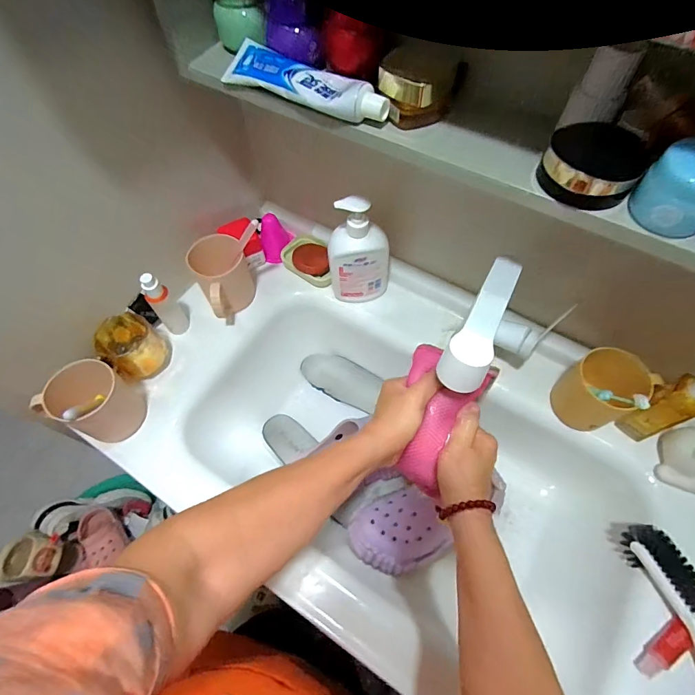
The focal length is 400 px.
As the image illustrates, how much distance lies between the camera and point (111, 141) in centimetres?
51.3

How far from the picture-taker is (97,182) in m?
0.53

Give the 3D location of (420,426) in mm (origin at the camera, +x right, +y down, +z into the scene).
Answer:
(80, 86, 432)

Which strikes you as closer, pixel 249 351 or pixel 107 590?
pixel 107 590

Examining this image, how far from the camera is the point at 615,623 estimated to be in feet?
1.54

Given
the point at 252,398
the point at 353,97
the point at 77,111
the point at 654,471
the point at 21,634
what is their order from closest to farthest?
the point at 21,634, the point at 353,97, the point at 77,111, the point at 654,471, the point at 252,398

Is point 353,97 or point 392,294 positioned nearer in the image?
point 353,97

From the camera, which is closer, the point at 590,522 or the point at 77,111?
the point at 77,111

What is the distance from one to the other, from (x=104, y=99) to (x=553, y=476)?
2.625 ft

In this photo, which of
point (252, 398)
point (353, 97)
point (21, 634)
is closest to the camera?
point (21, 634)

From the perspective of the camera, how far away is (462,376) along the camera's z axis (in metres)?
0.38

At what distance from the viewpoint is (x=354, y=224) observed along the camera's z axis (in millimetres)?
547

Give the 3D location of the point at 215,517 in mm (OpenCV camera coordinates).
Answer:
(-101, 129, 301)

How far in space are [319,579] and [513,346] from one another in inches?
15.19

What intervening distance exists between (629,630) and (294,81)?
0.70m

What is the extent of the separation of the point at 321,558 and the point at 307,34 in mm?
596

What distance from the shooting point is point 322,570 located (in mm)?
484

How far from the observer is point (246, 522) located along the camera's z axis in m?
0.31

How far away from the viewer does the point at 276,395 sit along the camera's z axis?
2.402ft

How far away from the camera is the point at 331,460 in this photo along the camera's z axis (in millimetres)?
378

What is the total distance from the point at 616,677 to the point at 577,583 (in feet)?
0.34

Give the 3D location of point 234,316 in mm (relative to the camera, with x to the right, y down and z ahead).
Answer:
(-195, -53, 683)

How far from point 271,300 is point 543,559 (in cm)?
59.3
